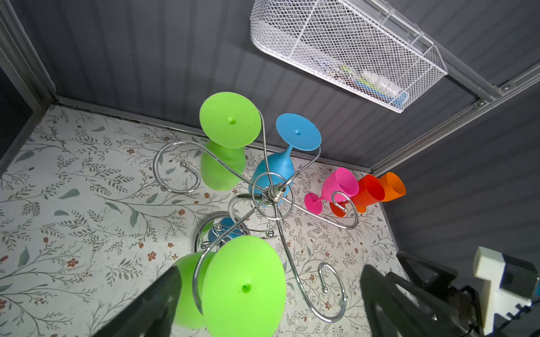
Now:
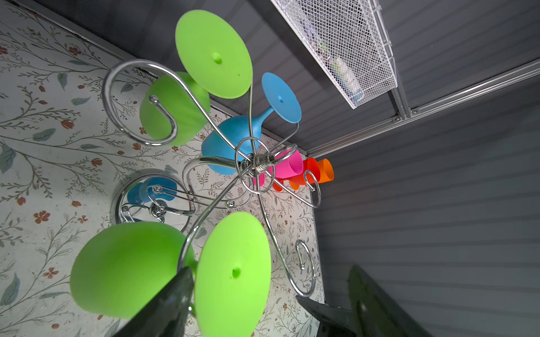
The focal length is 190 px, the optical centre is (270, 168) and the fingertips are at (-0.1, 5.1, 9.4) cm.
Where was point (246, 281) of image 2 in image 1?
[258, 295]
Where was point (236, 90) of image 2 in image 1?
[248, 139]
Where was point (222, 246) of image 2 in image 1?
[229, 267]
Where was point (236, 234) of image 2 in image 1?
[243, 255]
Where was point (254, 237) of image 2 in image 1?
[263, 257]
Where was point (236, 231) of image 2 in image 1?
[243, 252]
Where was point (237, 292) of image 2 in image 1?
[249, 303]
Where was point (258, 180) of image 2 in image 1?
[277, 209]
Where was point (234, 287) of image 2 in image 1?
[245, 300]
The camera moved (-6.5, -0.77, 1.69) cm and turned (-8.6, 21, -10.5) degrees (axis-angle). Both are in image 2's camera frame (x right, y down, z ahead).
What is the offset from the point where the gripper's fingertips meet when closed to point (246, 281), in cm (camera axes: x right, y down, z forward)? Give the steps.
Same point in image 1: (258, 295)
Lens distortion: small
Corrected for the turn = (258, 295) rotated by (8.6, -21, 10.5) degrees = (165, 258)
Parallax in x = 165 − 246 = -81 px
Pixels from centre = 165 − 270 = -105 px
Depth = (focal length × move right − pixels from centre × move ahead) ÷ parallax = (190 × (-6.5) − (-105) × 1.69) ÷ (-81) = (-1235 − (-177.45)) ÷ (-81) = -1057.55 ÷ (-81) = 13.1 cm
Right of the camera ≈ -1.6 cm
Down from the camera ≈ 7.3 cm
Offset = (right, down, depth) − fingertips = (-1.6, 7.3, 13.1) − (-0.1, 5.1, 9.4) = (-1.5, 2.2, 3.7) cm
Between the fingers? no
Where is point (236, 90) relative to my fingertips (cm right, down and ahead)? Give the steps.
Same point in image 1: (248, 139)
Lens distortion: small
Corrected for the turn = (248, 139) rotated by (8.6, -21, 10.5) degrees = (178, 92)
Parallax in x = 178 − 236 = -58 px
Pixels from centre = 178 − 270 = -92 px
Depth = (focal length × move right − pixels from centre × move ahead) ÷ parallax = (190 × (-6.5) − (-92) × 1.69) ÷ (-58) = (-1235 − (-155.48)) ÷ (-58) = -1079.52 ÷ (-58) = 18.6 cm
Right of the camera ≈ -3.4 cm
Down from the camera ≈ -7.1 cm
Offset = (right, down, depth) − fingertips = (-3.4, -7.1, 18.6) − (-0.1, 5.1, 9.4) = (-3.3, -12.2, 9.2) cm
Between the fingers? no
